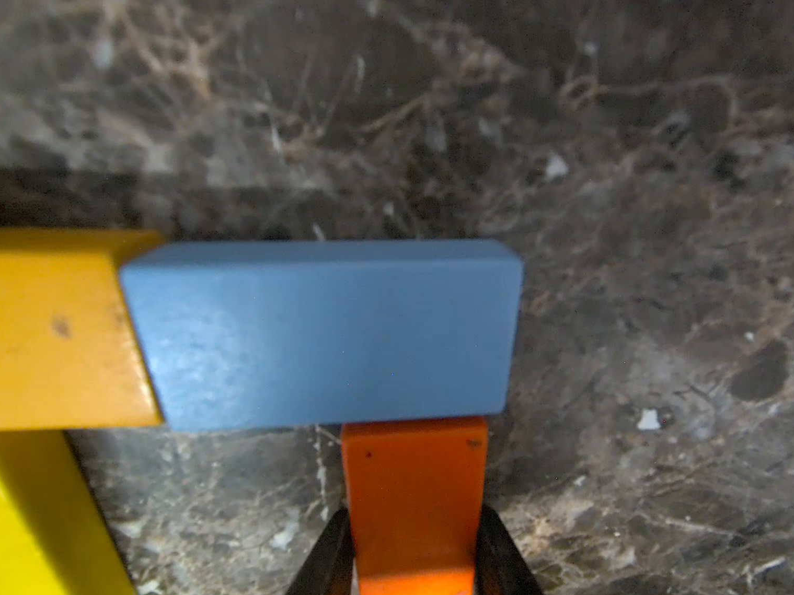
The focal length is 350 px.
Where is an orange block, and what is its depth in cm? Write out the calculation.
Location: (416, 488)
Opposite edges: (351, 521), (479, 521)
Size in pixels = 479 - 351 = 128 px
True size ≈ 3.0 cm
Distance from the camera = focal length · true size / size in pixels = 350 · 3.0 / 128 = 8.2 cm
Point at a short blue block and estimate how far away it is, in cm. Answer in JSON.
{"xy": [320, 337], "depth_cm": 5.8}
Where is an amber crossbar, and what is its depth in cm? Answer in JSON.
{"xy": [23, 331], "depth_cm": 5.2}
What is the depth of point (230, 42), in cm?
5.3
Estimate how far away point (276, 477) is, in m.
0.09
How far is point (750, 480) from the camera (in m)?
0.11
